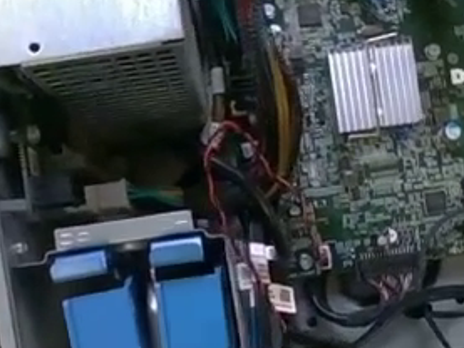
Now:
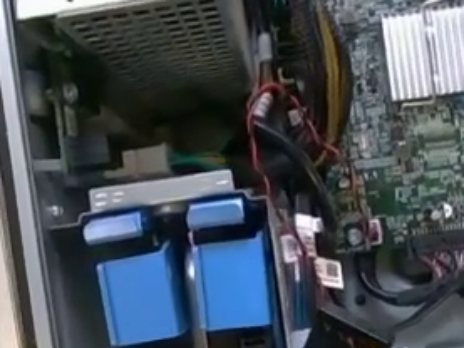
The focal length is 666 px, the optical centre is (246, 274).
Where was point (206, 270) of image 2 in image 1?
[168, 304]
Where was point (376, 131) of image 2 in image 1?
[324, 161]
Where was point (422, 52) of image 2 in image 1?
[367, 87]
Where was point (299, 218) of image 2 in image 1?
[253, 246]
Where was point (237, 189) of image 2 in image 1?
[196, 228]
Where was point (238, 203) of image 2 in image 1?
[198, 241]
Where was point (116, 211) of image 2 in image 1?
[80, 250]
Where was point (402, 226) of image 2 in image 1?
[351, 251]
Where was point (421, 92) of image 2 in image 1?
[366, 125]
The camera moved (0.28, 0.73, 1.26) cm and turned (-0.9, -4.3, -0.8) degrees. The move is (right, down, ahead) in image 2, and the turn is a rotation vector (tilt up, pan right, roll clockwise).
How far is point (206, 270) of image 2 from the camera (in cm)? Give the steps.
In image 1: (168, 304)
Lens distortion: small
Corrected for the turn = (168, 304) rotated by (0.9, 4.3, 0.8) degrees = (218, 293)
Shift in y = 293 - 270 = 23 px
Pixels from centre = 293 - 274 = 19 px
Depth = (focal length * move down - pixels from centre * move ahead) / shift = (666 * 0.73 - 19 * 1.26) / 23 = (486.18 - 23.94) / 23 = 462.24 / 23 = 20.1 cm
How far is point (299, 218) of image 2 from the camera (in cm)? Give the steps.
In image 1: (253, 246)
Lens distortion: small
Corrected for the turn = (253, 246) rotated by (0.9, 4.3, 0.8) degrees = (304, 236)
Shift in y = 236 - 218 = 18 px
Pixels from centre = 236 - 274 = -38 px
Depth = (focal length * move down - pixels from centre * move ahead) / shift = (666 * 0.73 - (-38) * 1.26) / 18 = (486.18 - (-47.88)) / 18 = 534.06 / 18 = 29.7 cm
